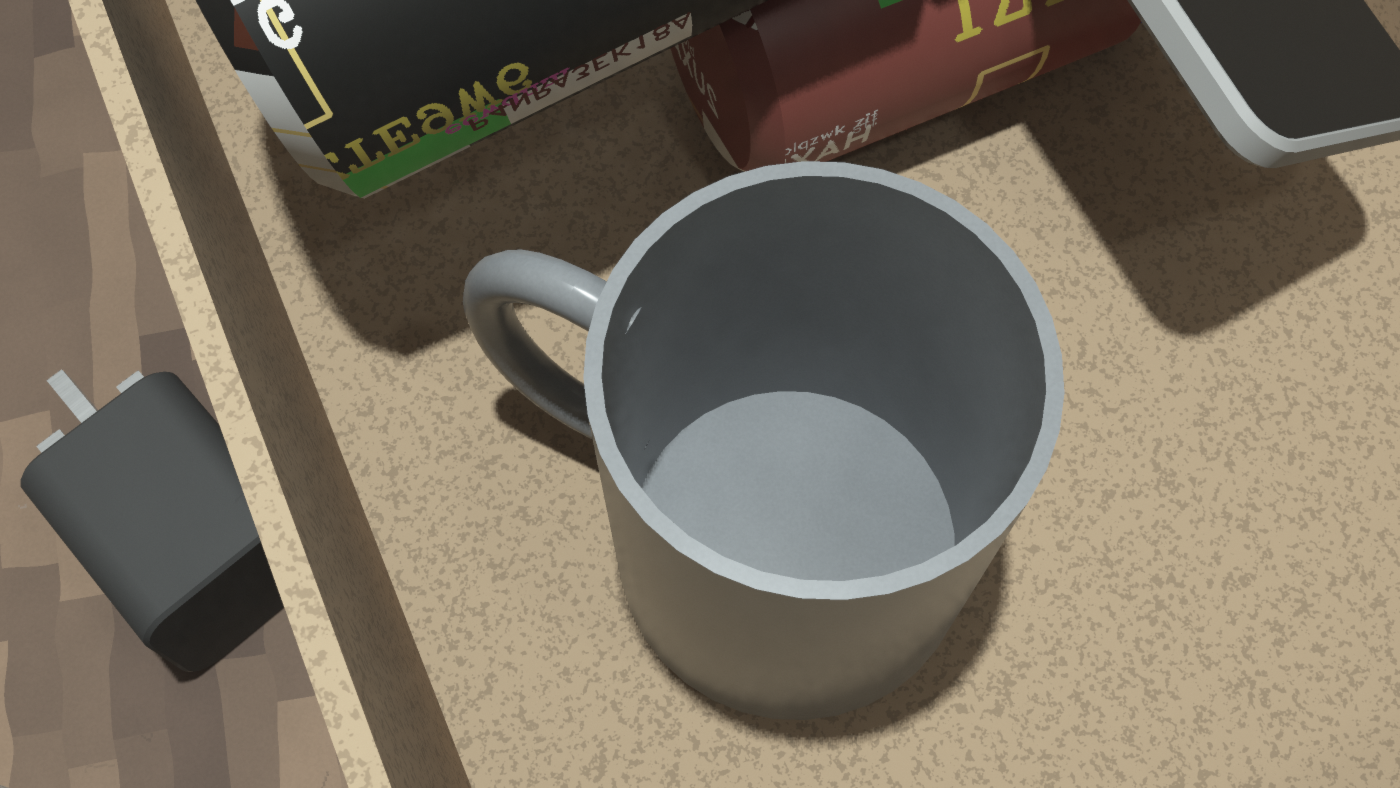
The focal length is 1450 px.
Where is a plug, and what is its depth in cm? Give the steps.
Position in the image: (157, 517)
Edges: (55, 374), (255, 628)
Size in pixels = √((255 - 55)² + (628 - 374)²) = 323 px
Actual size ≈ 7.2 cm
Depth = focal length · actual size / size in pixels = 1450 · 7.2 / 323 = 32.3 cm
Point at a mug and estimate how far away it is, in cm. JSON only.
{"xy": [797, 422], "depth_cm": 34.1}
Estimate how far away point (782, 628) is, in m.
0.245
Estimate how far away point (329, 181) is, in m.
0.274
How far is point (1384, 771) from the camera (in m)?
0.313
